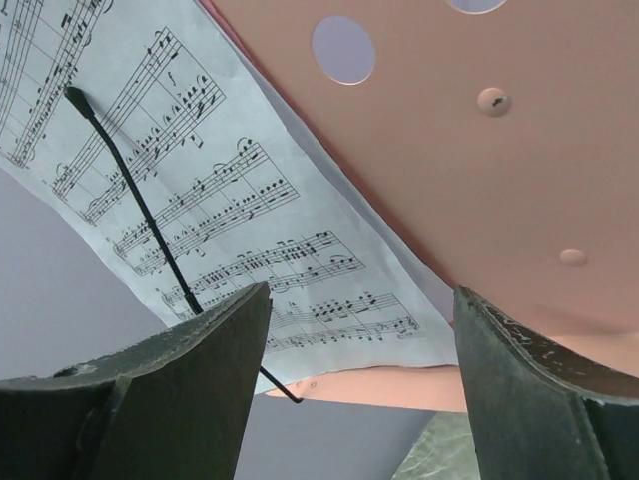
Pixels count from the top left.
Distance, please: fingertips to the white sheet-music page at (206,221). Give it in meters. Digits only.
0.094
Estimate depth: the salmon-pink music stand at (595,200). Give it in meters. Digits only.
0.129
